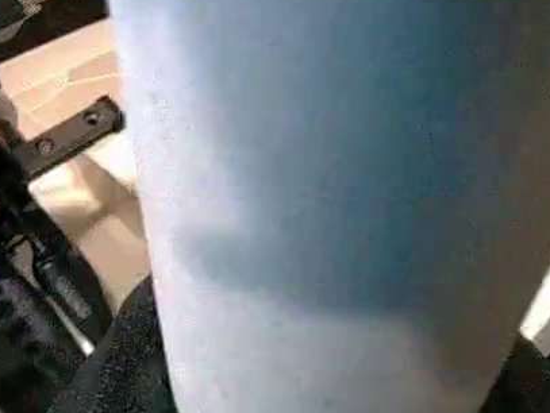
Query: Tell me the distance from the viewpoint to the spot at pixel (12, 386). Give it in metres. Reply in plain English.
Result: 0.208 metres from the camera.
Query: farther from camera: the spot at pixel (487, 65) than the spot at pixel (537, 389)?
Result: No
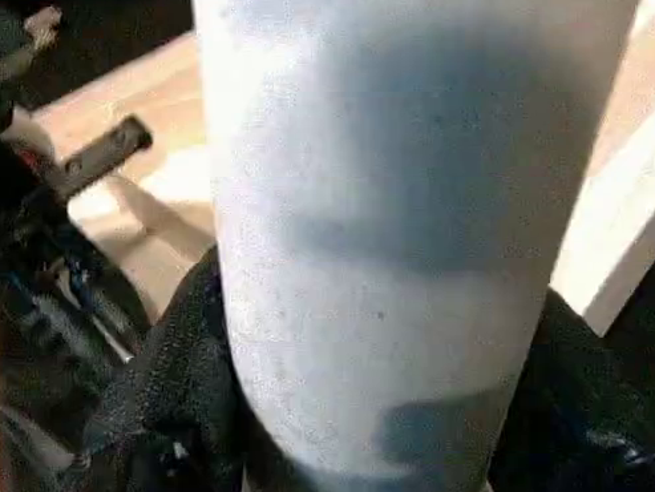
Query: Tell me the distance from the viewpoint to the leg at (397, 168). Give it in metres. Reply in plain English.
Result: 0.045 metres from the camera.
Query: farther from camera: the spot at pixel (176, 374) than the spot at pixel (416, 99)?
Result: Yes
